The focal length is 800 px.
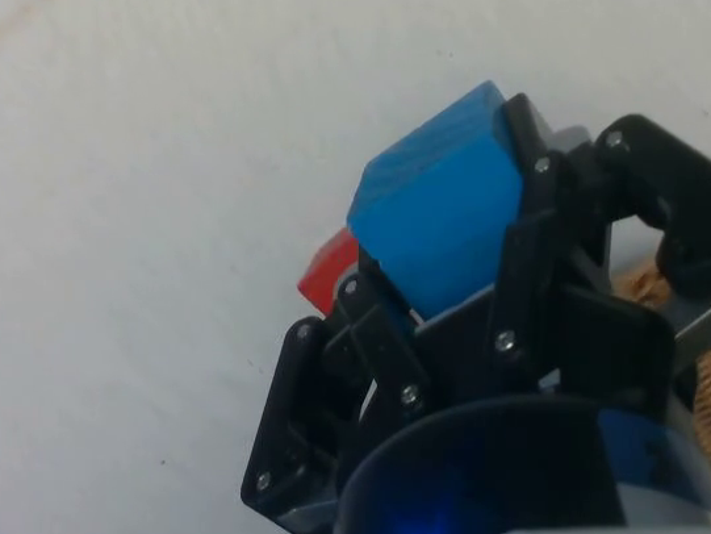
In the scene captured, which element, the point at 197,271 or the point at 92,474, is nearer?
the point at 197,271

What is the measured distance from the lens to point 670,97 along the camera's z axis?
0.404 m

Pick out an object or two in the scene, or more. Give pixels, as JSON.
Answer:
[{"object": "blue cube", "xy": [444, 203]}]

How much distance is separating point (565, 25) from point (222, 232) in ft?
0.736

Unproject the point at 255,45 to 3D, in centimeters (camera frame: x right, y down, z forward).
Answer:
(-5.3, -11.8, 43.4)

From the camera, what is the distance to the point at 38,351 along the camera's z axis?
0.549 metres

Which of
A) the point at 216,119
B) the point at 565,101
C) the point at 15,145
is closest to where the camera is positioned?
the point at 565,101

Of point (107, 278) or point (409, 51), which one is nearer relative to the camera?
point (409, 51)

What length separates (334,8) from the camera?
0.418 metres

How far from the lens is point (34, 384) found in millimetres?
560

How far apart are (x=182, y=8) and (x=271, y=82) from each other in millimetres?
60

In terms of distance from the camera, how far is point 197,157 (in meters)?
0.467

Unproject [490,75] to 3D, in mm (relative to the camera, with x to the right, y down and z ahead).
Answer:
(70, -98, 417)

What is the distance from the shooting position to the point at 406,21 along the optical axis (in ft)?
1.358

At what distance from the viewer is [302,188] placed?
0.462 meters

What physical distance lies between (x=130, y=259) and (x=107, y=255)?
0.016 metres

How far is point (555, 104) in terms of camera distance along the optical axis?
1.364ft

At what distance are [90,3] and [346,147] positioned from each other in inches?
6.22
